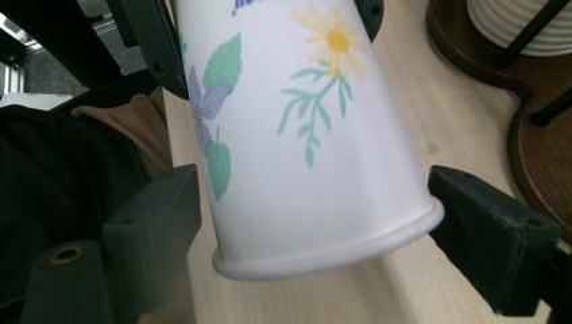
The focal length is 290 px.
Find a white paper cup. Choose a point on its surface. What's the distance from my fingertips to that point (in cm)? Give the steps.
Where the fingertips would meet: at (308, 178), depth ≈ 11.2 cm
White paper cup: at (323, 201), depth ≈ 6.0 cm
Forward = object depth - fingertip depth = 6.0 - 11.2 = -5.2 cm
Right of the fingertips ≈ -0.1 cm
Down from the fingertips ≈ 0.2 cm
Distance = sqrt(forward^2 + right^2 + down^2) = sqrt((-5.2)^2 + (-0.1)^2 + 0.2^2) = 5.2 cm
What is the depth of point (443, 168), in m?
0.086
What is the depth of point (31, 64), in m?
1.132
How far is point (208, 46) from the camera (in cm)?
7.1
